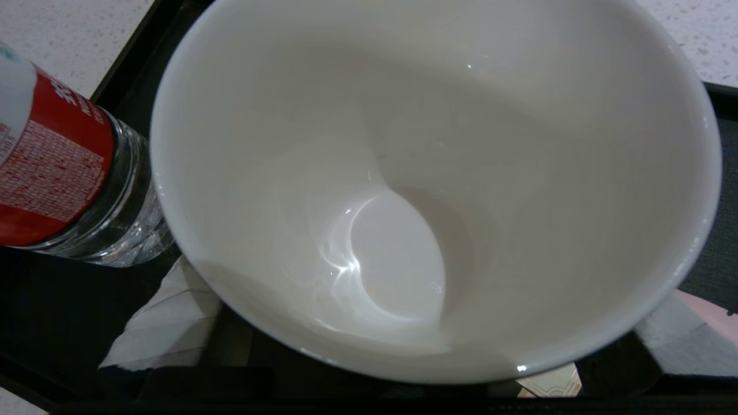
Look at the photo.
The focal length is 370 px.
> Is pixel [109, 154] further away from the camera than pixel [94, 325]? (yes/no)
no
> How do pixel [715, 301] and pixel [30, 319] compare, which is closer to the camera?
pixel [715, 301]
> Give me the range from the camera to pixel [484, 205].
12.0 cm
